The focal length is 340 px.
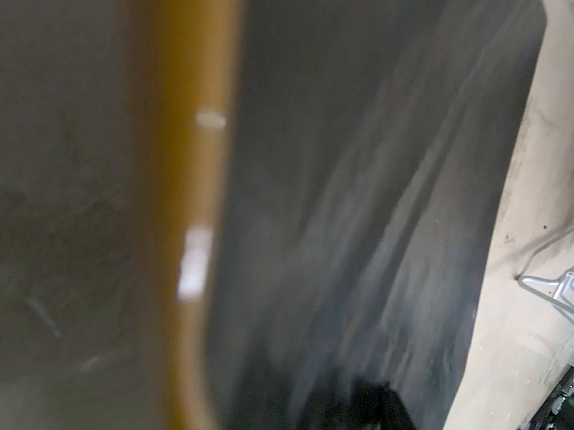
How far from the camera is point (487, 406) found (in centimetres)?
32.9

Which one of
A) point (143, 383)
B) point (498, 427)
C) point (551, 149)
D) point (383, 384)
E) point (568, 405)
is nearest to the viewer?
point (143, 383)

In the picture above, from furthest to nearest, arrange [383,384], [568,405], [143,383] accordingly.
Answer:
[568,405], [383,384], [143,383]

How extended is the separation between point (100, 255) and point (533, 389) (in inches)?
23.11

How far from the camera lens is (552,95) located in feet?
0.62

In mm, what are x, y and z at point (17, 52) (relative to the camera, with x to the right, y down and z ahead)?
(-48, -27, 68)

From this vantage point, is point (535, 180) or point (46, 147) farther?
point (535, 180)

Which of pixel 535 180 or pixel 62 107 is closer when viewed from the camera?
pixel 62 107

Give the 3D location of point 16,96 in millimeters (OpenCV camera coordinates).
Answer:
(-49, -21, 70)

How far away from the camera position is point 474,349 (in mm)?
251

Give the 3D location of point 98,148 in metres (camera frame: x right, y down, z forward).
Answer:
(-0.040, -0.013, 0.079)

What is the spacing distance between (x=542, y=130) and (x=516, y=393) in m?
0.35

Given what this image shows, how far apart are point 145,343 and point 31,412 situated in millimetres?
27

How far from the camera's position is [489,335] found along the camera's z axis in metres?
0.26

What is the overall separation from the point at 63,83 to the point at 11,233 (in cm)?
3.1

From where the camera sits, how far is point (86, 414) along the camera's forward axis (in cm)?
9.8

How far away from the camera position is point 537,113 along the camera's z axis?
0.614 ft

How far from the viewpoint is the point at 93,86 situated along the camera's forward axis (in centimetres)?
7.5

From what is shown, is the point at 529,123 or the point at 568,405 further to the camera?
the point at 568,405

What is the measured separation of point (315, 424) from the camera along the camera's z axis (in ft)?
0.49

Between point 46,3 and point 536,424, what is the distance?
0.76 m

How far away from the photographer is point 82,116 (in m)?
0.08
